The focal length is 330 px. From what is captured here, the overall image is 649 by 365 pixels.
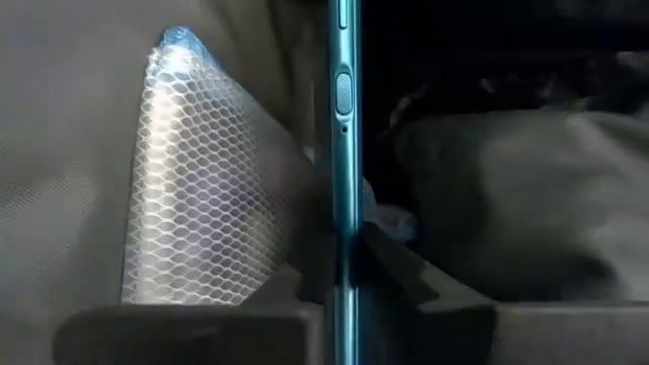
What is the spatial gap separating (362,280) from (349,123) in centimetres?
4.5

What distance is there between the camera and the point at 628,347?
0.035m

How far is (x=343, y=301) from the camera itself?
0.092 m

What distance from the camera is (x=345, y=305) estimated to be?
0.092 meters

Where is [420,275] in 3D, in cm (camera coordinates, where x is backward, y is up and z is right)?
(-6.9, -1.9, 2.0)

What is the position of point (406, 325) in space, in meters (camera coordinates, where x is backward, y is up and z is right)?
(-0.062, -0.027, 0.016)

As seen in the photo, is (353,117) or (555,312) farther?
(353,117)

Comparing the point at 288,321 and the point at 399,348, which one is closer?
the point at 288,321

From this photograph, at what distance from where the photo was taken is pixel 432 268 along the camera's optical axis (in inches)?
2.85

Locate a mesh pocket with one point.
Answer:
[193, 183]

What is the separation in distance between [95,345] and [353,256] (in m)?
0.069

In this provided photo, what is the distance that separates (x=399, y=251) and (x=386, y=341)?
0.067 feet

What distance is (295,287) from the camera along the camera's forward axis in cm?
6.4

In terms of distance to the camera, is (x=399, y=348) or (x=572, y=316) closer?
(x=572, y=316)

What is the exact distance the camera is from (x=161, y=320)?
3.4 centimetres

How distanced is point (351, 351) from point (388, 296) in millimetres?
33

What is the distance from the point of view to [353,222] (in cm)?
9.5

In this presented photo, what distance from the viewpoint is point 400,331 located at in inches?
2.55
